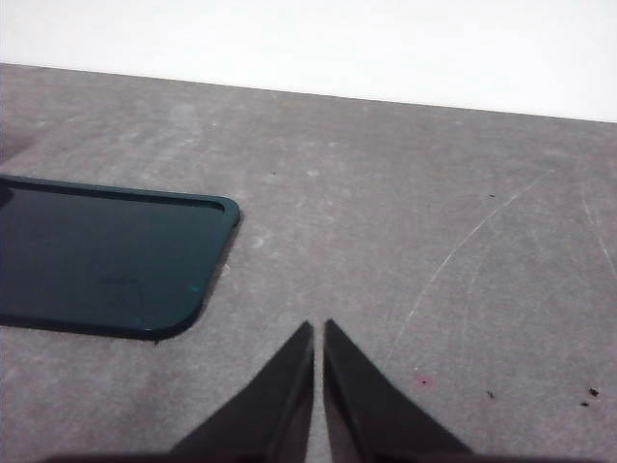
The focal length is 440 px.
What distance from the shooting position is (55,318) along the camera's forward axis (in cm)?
26.8

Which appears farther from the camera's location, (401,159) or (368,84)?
(368,84)

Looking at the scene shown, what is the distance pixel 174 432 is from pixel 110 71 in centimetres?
65.4

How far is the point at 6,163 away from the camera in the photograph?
1.434 ft

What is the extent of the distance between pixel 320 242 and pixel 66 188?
9.15 inches

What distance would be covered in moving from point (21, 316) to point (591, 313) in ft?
1.234

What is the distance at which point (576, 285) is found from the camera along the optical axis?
13.17 inches

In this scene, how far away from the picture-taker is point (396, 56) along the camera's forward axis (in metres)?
0.645

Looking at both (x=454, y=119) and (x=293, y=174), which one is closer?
(x=293, y=174)

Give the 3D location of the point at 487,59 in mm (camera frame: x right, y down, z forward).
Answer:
(260, -250, 633)

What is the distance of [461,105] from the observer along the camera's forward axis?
0.672 metres

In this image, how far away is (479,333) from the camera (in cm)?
28.6

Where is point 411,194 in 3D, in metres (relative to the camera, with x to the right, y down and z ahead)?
(0.104, -0.037, 0.440)

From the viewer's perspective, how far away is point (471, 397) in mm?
245

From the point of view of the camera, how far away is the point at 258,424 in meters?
0.074

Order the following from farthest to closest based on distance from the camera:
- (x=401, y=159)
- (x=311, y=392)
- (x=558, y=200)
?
(x=401, y=159) → (x=558, y=200) → (x=311, y=392)

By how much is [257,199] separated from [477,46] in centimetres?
43.0

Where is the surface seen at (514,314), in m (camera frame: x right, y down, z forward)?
(0.143, 0.058, 0.303)

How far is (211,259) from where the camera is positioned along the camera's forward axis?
0.323m

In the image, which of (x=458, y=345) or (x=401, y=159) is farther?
(x=401, y=159)

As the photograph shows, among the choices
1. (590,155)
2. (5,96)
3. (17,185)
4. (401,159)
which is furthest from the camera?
(5,96)

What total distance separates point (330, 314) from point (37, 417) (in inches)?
6.69

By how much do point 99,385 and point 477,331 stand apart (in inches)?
9.04
